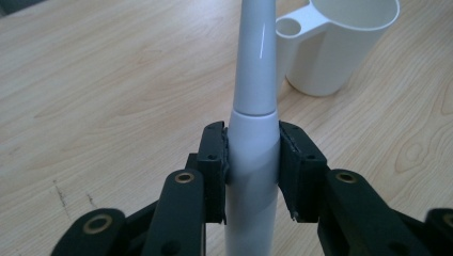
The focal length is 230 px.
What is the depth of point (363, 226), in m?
0.052
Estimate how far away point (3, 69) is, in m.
0.274
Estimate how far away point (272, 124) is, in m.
0.090
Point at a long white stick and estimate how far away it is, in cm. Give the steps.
Position in the image: (253, 133)
Opposite edges: (229, 127), (278, 128)
Apparent size = √((278 - 229)² + (128 - 127)²) = 49 px
Real size ≈ 1.9 cm
Distance = focal length · real size / apparent size = 230 · 1.9 / 49 = 8.9 cm
